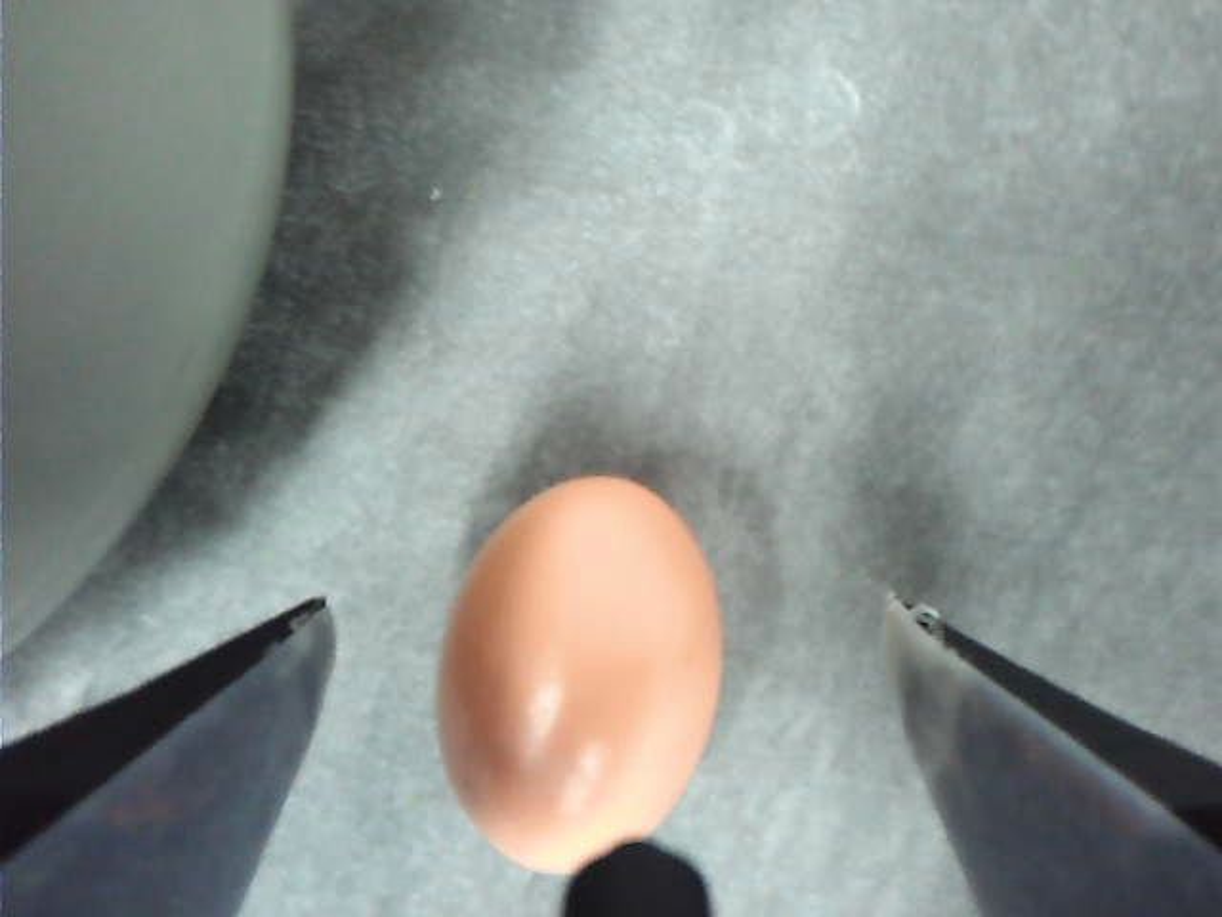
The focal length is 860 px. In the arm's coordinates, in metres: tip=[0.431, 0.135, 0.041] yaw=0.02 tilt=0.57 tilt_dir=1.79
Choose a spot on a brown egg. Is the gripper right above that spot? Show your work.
Brown egg: at (583, 640)
Going straight down, the gripper lands at: (625, 622)
Gap right in the image: about -0.005 m
Gap up in the image: about -0.002 m
Image right, in the arm's axes = (cos(yaw), sin(yaw)) = (cos(0.02), sin(0.02)) = (1.000, 0.020)
Image up, in the arm's axes = (-sin(yaw), cos(yaw)) = (-0.020, 1.000)
Move = gap right * image right + gap up * image up = -0.005 * (1.000, 0.020) + (-0.002) * (-0.020, 1.000) = (-0.005, -0.002) m
Goal = tip + move = (0.431, 0.135) + (-0.005, -0.002) = (0.426, 0.133) m
Distance to move = sqrt((-0.005)^2 + (-0.002)^2) = 0.005 m
Lined up (within 0.02 m)? 0.005 < 0.02, so yes
